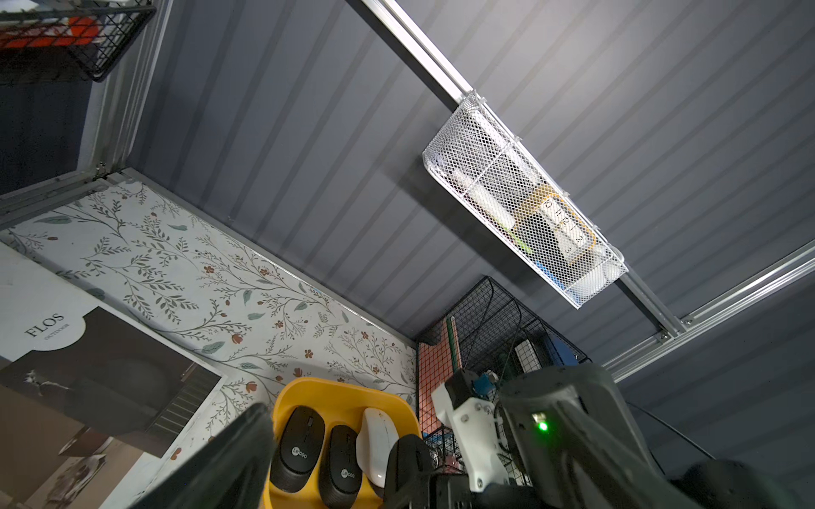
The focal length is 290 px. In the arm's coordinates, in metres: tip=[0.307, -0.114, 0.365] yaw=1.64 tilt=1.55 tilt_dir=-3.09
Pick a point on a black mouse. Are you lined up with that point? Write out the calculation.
Black mouse: at (341, 472)
Where the gripper would land if it went straight down: below the picture
Error right in the picture ≈ 0.132 m
Error up in the picture ≈ 0.145 m
Picture right, in the arm's axes = (cos(yaw), sin(yaw)) = (cos(1.64), sin(1.64)) = (-0.069, 0.998)
Picture up, in the arm's axes = (-sin(yaw), cos(yaw)) = (-0.998, -0.069)
Move = error right · picture right + error up · picture up = 0.132 · (-0.069, 0.998) + 0.145 · (-0.998, -0.069) = (-0.154, 0.122) m
Target = tip + move = (0.307, -0.114) + (-0.154, 0.122) = (0.153, 0.008) m
Distance to move = √((-0.154)² + 0.122²) = 0.196 m
Lined up (within 0.02 m)? 0.196 ≥ 0.02, so no
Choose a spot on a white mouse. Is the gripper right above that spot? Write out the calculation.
White mouse: at (377, 437)
Where the gripper would land if it went straight down: below the picture
Error right in the picture ≈ 0.170 m
Error up in the picture ≈ 0.190 m
Picture right, in the arm's axes = (cos(yaw), sin(yaw)) = (cos(1.64), sin(1.64)) = (-0.069, 0.998)
Picture up, in the arm's axes = (-sin(yaw), cos(yaw)) = (-0.998, -0.069)
Move = error right · picture right + error up · picture up = 0.170 · (-0.069, 0.998) + 0.190 · (-0.998, -0.069) = (-0.201, 0.157) m
Target = tip + move = (0.307, -0.114) + (-0.201, 0.157) = (0.106, 0.043) m
Distance to move = √((-0.201)² + 0.157²) = 0.255 m
Lined up (within 0.02 m)? 0.255 ≥ 0.02, so no
